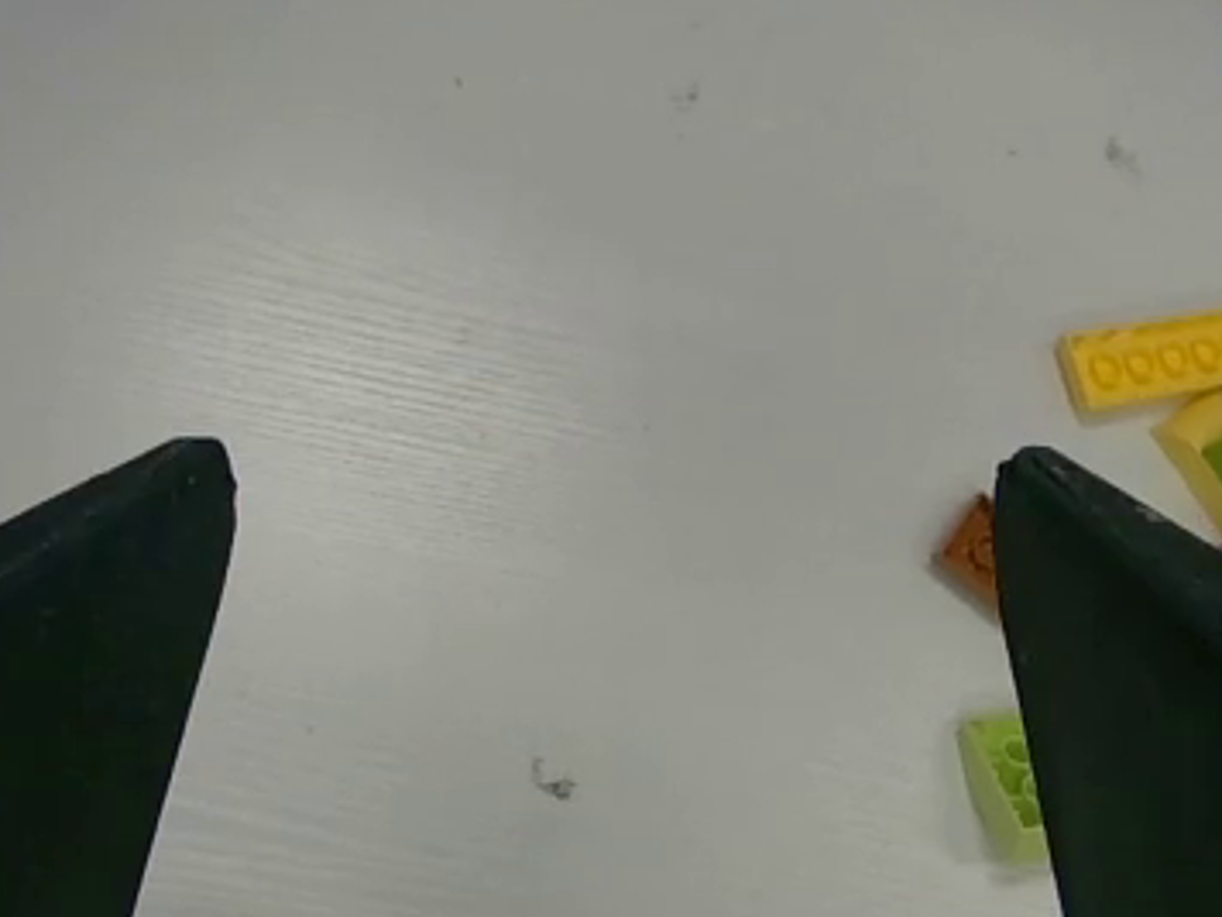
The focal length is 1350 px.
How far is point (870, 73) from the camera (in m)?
0.570
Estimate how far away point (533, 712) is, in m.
0.448
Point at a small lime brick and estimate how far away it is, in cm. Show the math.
Location: (997, 767)
Opposite edges: (987, 719), (1016, 860)
Apparent size = sqrt((1016 - 987)^2 + (860 - 719)^2) = 144 px
True size ≈ 4.8 cm
Depth = focal length * true size / apparent size = 1350 * 4.8 / 144 = 45.0 cm
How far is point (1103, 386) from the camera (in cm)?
52.6
